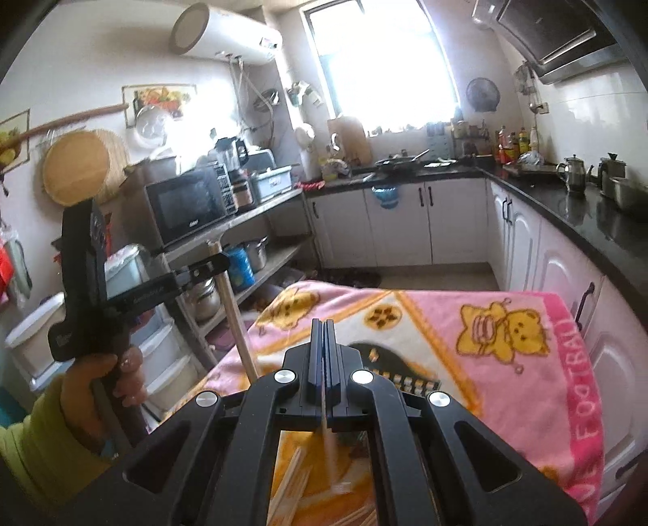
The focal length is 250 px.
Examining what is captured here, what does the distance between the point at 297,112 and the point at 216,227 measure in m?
1.423

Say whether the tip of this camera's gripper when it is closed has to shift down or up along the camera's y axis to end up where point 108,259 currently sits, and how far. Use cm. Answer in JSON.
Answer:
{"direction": "up", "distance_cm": 5.7}

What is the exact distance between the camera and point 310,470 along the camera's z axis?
26.6 cm

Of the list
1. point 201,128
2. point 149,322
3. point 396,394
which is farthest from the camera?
point 201,128

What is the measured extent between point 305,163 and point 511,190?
159.3 cm

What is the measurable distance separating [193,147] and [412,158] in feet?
4.740

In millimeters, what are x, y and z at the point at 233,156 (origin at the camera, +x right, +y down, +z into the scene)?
(-478, -598, 1201)

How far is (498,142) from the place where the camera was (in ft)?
4.445

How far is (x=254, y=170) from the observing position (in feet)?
5.099

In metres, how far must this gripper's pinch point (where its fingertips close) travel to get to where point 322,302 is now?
0.555

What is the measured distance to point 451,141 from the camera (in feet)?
5.248

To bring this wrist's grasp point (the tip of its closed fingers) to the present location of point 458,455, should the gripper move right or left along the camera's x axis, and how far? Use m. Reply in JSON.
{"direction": "right", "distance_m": 0.033}

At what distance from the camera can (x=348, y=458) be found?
275 mm

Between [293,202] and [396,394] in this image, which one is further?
[293,202]

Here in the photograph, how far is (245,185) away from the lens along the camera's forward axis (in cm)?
124.0

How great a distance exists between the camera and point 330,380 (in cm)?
8.1

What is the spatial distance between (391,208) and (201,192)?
112.4cm

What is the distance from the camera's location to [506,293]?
0.489m

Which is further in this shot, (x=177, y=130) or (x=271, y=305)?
(x=177, y=130)

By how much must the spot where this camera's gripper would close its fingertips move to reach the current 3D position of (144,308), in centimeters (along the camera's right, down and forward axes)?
(-12.0, -0.8, 0.5)

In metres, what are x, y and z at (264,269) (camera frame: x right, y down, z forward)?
(-0.329, 0.021, 1.412)

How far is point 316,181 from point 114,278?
5.483 feet

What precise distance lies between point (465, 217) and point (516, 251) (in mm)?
588

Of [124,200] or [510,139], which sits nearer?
[124,200]

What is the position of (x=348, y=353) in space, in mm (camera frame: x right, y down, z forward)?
(11, 35, 96)

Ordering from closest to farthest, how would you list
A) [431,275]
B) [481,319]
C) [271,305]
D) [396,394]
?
1. [396,394]
2. [481,319]
3. [271,305]
4. [431,275]

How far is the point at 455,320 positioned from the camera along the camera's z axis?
47.5 cm
